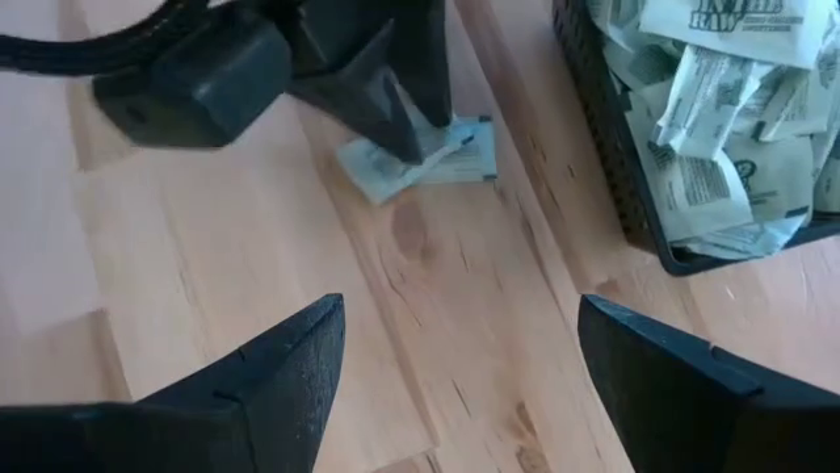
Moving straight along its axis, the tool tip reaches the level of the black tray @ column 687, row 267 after 5.4 cm.
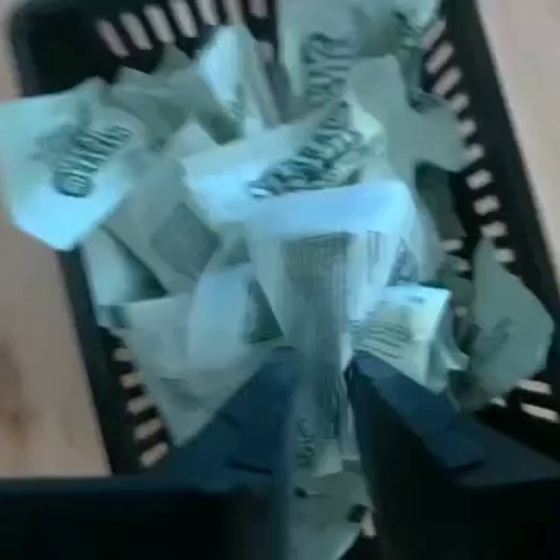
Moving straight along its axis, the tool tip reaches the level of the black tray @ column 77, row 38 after 4.2 cm.
